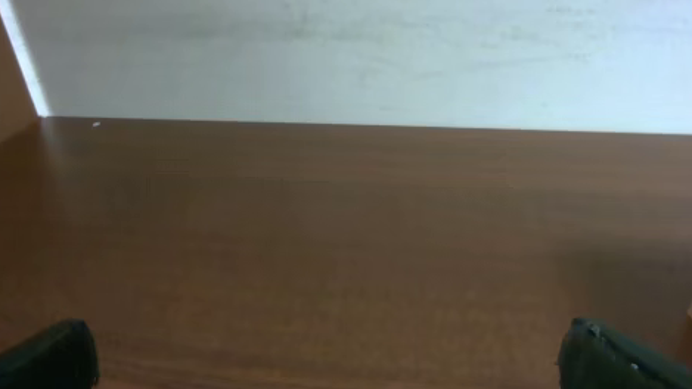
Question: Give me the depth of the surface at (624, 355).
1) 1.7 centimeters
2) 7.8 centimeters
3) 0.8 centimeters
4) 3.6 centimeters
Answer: 2

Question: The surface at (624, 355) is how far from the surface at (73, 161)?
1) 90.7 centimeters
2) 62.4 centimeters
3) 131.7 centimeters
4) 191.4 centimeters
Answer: 2

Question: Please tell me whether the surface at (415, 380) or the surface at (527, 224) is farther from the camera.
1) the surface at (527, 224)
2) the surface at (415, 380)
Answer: 1

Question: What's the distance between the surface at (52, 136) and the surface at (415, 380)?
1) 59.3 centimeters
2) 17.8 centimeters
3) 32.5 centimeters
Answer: 1

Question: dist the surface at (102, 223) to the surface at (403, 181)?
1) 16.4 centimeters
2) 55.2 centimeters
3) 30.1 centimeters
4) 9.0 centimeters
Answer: 3

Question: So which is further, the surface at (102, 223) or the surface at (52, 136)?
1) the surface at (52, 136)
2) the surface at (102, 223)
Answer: 1

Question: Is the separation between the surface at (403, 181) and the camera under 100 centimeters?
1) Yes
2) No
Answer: 1

